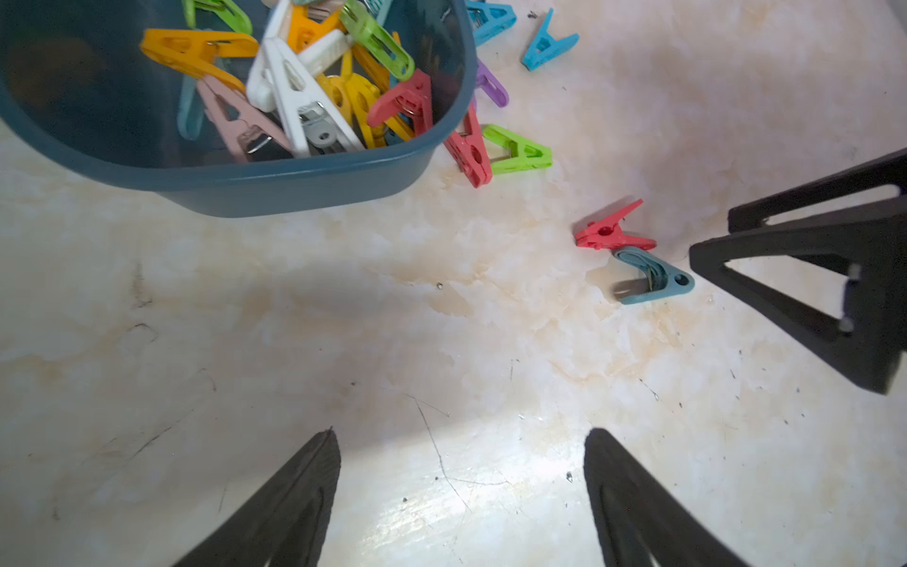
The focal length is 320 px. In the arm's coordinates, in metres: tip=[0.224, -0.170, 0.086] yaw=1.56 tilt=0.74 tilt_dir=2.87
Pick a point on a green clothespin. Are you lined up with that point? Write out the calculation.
Green clothespin: pixel (530, 156)
Where the gripper would land if lowered straight down: (422, 413)
Offset right in the picture ≈ 0.069 m
Offset up in the picture ≈ 0.148 m
Picture right, in the arm's axes = (cos(yaw), sin(yaw)) = (cos(1.56), sin(1.56)) = (0.011, 1.000)
Picture up, in the arm's axes = (-sin(yaw), cos(yaw)) = (-1.000, 0.011)
Move = offset right × picture right + offset up × picture up = 0.069 × (0.011, 1.000) + 0.148 × (-1.000, 0.011) = (-0.147, 0.071) m
Goal = tip + move = (0.224, -0.170) + (-0.147, 0.071) = (0.077, -0.099) m
Length of the move = √((-0.147)² + 0.071²) = 0.163 m
Lined up (within 0.02 m)? 0.163 ≥ 0.02, so no
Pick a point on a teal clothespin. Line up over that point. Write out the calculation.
Teal clothespin: pixel (669, 280)
Where the gripper would land if lowered straight down: (422, 413)
Offset right in the picture ≈ 0.155 m
Offset up in the picture ≈ 0.071 m
Picture right, in the arm's axes = (cos(yaw), sin(yaw)) = (cos(1.56), sin(1.56)) = (0.011, 1.000)
Picture up, in the arm's axes = (-sin(yaw), cos(yaw)) = (-1.000, 0.011)
Move = offset right × picture right + offset up × picture up = 0.155 × (0.011, 1.000) + 0.071 × (-1.000, 0.011) = (-0.069, 0.156) m
Goal = tip + move = (0.224, -0.170) + (-0.069, 0.156) = (0.155, -0.014) m
Length of the move = √((-0.069)² + 0.156²) = 0.171 m
Lined up before the move (within 0.02 m)? 0.171 ≥ 0.02, so no
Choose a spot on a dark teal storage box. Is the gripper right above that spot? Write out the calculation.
Dark teal storage box: pixel (89, 97)
Where the gripper would land if lowered straight down: (422, 413)
Offset right in the picture ≈ -0.137 m
Offset up in the picture ≈ 0.120 m
Picture right, in the arm's axes = (cos(yaw), sin(yaw)) = (cos(1.56), sin(1.56)) = (0.011, 1.000)
Picture up, in the arm's axes = (-sin(yaw), cos(yaw)) = (-1.000, 0.011)
Move = offset right × picture right + offset up × picture up = -0.137 × (0.011, 1.000) + 0.120 × (-1.000, 0.011) = (-0.122, -0.136) m
Goal = tip + move = (0.224, -0.170) + (-0.122, -0.136) = (0.102, -0.306) m
Length of the move = √((-0.122)² + (-0.136)²) = 0.183 m
Lined up (within 0.02 m)? 0.183 ≥ 0.02, so no
